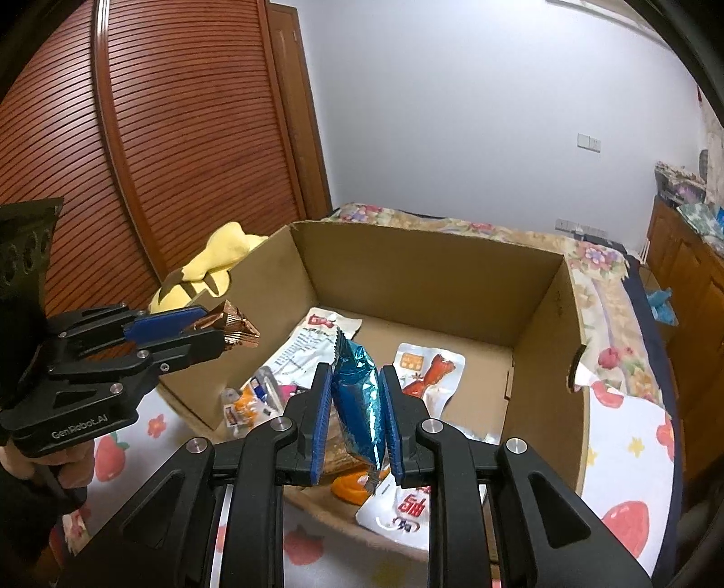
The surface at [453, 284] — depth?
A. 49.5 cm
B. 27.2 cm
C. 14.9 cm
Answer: B
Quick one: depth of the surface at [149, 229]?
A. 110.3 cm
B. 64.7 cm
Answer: B
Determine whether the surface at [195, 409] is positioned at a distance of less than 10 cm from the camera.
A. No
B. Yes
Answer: A
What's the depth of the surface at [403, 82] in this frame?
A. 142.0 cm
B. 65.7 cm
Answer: A
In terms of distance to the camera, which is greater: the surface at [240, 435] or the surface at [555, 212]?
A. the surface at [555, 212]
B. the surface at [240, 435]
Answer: A
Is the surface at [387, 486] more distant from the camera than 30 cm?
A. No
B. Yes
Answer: A
